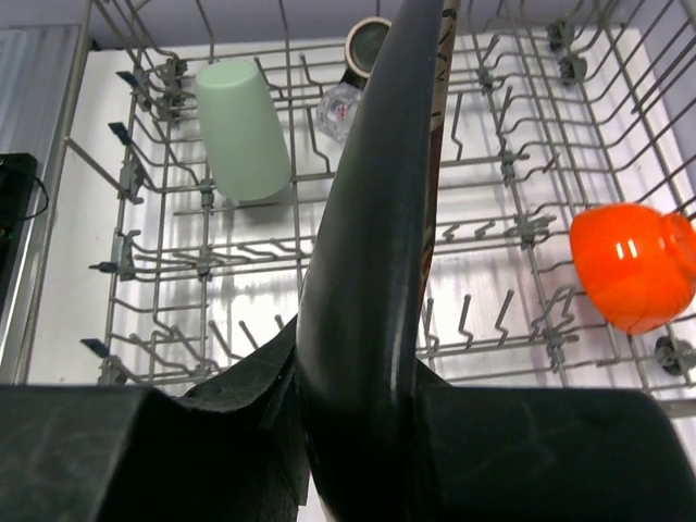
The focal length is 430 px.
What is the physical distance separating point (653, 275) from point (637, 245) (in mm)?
24

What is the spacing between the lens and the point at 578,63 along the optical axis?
48.1 centimetres

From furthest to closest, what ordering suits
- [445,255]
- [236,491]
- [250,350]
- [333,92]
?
[445,255]
[250,350]
[333,92]
[236,491]

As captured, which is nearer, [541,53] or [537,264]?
[537,264]

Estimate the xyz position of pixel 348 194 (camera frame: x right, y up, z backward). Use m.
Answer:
(-0.001, 0.012, -0.079)

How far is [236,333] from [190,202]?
0.149 meters

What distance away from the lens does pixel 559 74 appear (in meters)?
0.486

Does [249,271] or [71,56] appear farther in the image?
[71,56]

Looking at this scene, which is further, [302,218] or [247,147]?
[302,218]

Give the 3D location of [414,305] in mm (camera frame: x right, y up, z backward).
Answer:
(9, -7, -64)

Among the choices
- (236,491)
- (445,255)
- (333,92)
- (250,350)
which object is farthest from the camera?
(445,255)

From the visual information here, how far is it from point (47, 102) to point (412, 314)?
616 mm

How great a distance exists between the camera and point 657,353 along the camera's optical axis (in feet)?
1.203

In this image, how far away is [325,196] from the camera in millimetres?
446

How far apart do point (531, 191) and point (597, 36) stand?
0.643ft

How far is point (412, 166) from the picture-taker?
0.234 feet

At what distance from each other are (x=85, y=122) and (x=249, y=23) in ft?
0.746

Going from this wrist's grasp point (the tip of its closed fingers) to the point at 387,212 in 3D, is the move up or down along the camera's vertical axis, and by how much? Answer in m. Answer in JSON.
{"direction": "up", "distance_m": 0.026}

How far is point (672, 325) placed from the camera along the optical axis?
0.377 meters

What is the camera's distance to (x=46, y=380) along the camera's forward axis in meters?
0.404

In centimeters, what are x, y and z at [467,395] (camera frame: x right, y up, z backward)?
(0.9, -1.1, -3.3)

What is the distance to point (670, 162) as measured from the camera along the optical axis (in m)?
0.421

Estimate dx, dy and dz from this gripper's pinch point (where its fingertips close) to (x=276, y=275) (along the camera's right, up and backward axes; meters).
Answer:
(-0.074, 0.002, -0.279)

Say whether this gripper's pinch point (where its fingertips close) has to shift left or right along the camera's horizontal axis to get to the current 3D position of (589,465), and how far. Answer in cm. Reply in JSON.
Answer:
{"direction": "right", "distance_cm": 2.2}

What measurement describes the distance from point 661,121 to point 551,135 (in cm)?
10.2

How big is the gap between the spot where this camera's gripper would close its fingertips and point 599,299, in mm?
259

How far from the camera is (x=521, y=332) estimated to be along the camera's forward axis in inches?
15.87
